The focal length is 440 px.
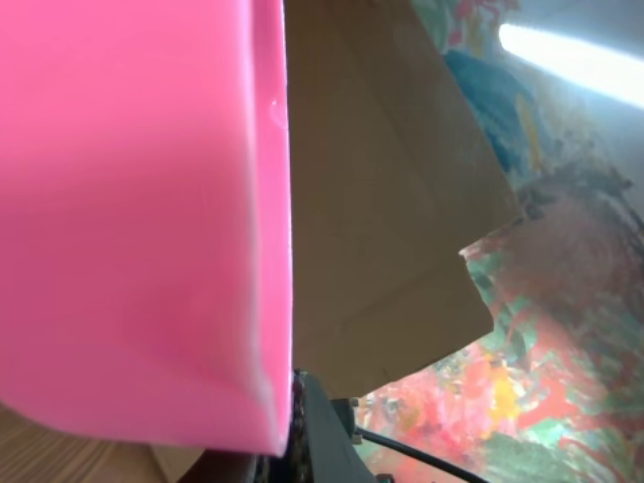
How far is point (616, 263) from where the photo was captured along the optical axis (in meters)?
2.80

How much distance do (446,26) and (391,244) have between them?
2.44 m

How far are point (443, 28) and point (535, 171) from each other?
105.6 centimetres

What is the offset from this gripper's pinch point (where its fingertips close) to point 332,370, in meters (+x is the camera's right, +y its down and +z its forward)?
(0.026, 0.210, 0.730)

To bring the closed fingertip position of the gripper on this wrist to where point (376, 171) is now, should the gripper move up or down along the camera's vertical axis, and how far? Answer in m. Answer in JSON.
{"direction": "up", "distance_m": 0.163}

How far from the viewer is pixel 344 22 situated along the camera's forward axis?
30.95 inches

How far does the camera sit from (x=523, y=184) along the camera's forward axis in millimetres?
2829

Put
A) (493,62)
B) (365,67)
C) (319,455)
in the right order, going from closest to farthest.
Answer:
1. (319,455)
2. (365,67)
3. (493,62)

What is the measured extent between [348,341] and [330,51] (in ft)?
1.75

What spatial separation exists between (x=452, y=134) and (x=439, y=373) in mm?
2301

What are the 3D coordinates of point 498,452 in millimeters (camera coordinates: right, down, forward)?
(1101, 1325, 2797)

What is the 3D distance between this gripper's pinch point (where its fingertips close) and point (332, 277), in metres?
0.72

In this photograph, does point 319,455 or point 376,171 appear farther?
point 376,171

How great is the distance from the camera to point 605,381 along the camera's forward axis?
2818 mm

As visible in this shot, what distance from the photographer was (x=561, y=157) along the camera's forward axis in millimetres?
2787

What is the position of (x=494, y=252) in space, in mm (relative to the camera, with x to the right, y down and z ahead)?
(1086, 73, 2846)

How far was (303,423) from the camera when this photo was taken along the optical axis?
7.0 centimetres

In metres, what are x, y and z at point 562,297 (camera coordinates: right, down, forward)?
(1.496, 0.348, 2.824)

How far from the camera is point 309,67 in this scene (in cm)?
78.6

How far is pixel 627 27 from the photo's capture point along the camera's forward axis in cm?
220.0

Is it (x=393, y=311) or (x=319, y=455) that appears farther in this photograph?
(x=393, y=311)

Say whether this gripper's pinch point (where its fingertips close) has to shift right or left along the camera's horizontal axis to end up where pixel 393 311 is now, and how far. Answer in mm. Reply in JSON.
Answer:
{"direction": "right", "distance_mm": 142}

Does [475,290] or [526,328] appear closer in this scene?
[475,290]

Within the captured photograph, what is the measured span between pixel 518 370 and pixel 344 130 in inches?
100.98

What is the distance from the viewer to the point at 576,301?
282.2cm

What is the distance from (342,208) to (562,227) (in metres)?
2.48

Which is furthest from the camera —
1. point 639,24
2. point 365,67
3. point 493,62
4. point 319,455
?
point 493,62
